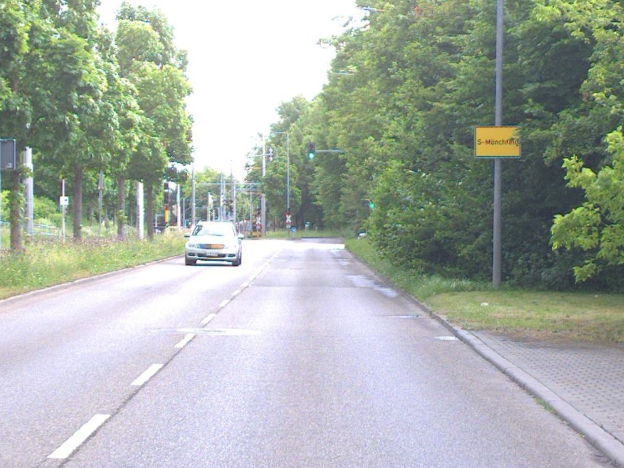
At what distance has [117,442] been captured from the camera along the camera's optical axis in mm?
14812

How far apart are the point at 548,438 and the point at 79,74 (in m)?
34.1

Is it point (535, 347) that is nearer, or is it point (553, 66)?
point (535, 347)

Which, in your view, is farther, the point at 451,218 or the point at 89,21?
the point at 89,21

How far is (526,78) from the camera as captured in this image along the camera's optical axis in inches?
1659

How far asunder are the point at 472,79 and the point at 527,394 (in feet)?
90.1

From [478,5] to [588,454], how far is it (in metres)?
34.6

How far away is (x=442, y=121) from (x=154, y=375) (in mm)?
27179

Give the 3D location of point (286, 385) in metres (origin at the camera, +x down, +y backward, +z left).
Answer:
(1.40, -20.16, 0.23)

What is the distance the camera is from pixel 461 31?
49.1 m

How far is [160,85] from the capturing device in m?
76.0

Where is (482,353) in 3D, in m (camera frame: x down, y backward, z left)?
(1.40, -25.55, -2.02)

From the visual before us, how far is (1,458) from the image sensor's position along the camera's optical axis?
13.8 meters

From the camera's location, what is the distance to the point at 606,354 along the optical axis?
24.2 meters

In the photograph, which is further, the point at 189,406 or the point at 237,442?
the point at 189,406

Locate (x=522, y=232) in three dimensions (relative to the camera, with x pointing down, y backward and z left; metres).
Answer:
(-0.03, -43.60, -4.25)

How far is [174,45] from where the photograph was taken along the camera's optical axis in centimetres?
7555

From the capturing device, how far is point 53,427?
51.1 feet

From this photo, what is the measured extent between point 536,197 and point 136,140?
22022 millimetres

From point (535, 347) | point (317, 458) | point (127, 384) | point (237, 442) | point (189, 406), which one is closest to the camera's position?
point (317, 458)

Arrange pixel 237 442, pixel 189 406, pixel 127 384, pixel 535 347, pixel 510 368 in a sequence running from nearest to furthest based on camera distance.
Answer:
pixel 237 442
pixel 189 406
pixel 127 384
pixel 510 368
pixel 535 347

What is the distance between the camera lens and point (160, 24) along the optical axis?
75.2 m

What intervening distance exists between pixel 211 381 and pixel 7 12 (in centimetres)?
1687
